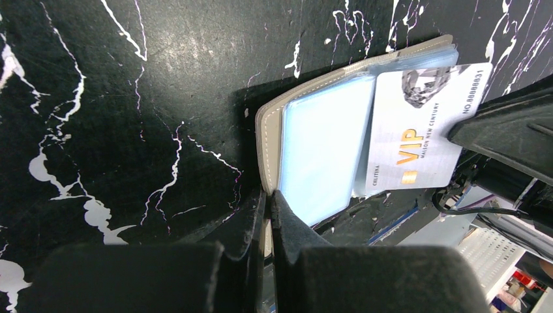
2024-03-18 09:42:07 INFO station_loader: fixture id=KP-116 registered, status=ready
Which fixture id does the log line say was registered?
The log line says fixture id KP-116 was registered.
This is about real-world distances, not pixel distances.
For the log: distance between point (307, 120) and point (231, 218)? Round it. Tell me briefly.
~6 centimeters
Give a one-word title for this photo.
Cardholder
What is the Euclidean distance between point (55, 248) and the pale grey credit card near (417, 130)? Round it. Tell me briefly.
The distance is about 18 centimeters.
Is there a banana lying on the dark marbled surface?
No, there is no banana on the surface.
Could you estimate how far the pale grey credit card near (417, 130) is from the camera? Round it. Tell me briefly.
Looks like 16 centimeters.
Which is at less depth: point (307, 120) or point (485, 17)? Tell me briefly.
Point (307, 120) sits closer.
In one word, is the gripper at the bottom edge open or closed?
Closed
